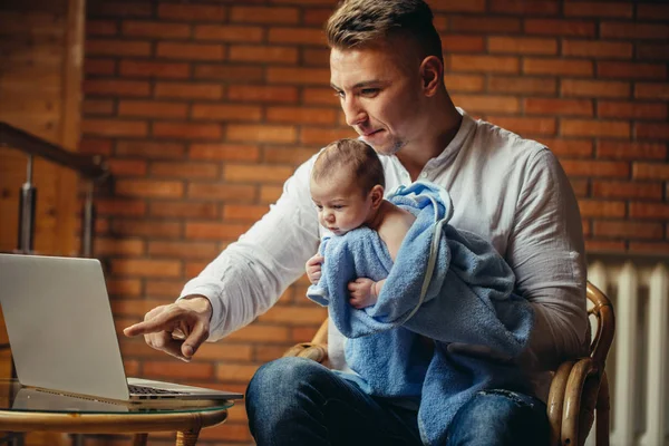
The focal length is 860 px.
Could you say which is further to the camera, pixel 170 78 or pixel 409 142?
pixel 170 78

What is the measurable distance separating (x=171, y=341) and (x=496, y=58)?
7.06 ft

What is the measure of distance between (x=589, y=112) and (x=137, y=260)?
1.78 meters

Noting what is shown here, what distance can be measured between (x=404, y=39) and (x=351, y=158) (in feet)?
1.08

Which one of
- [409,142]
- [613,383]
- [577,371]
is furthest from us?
[613,383]

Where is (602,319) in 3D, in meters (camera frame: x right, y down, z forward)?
(0.56, 0.20, 1.79)

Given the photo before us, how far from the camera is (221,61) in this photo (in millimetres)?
3248

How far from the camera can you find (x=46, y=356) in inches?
54.1

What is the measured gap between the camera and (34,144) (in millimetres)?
2525

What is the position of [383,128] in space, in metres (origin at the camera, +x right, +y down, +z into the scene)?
(0.09, -0.18, 1.61)

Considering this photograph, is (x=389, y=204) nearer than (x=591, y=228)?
Yes

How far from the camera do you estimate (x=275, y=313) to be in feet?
10.5

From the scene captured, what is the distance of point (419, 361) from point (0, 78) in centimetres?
249

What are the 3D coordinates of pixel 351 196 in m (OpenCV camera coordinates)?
(0.03, -0.04, 1.40)

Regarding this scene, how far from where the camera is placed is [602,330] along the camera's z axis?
176cm

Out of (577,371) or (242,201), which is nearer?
(577,371)

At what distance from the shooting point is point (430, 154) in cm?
170

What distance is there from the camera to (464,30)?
3.22m

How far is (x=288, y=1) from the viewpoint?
325cm

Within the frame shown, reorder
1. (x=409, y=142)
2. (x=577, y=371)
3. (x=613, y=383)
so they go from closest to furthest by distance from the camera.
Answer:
(x=577, y=371), (x=409, y=142), (x=613, y=383)

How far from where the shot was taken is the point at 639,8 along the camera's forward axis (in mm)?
3219

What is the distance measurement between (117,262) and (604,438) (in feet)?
6.78

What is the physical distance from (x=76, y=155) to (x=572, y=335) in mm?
2014
